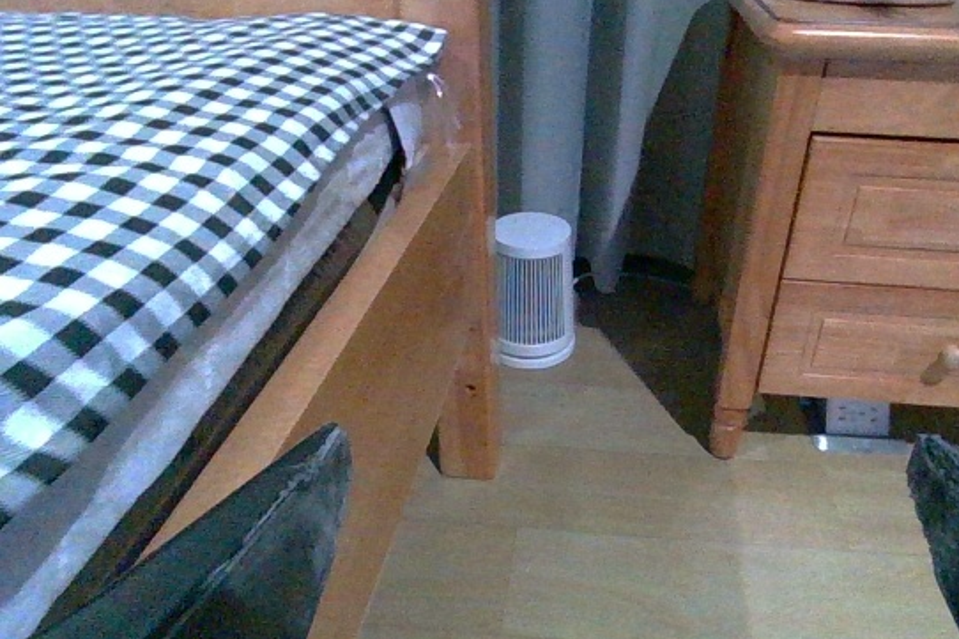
Is the black-and-white checked sheet at pixel (161,174) sitting left or right of the fingertips? Return JSON.
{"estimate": "left"}

Along the line the hand is pointing, how far ahead of the fingertips does the black-and-white checked sheet at pixel (161,174) lie in millimetres? Return JSON.
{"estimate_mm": 167}

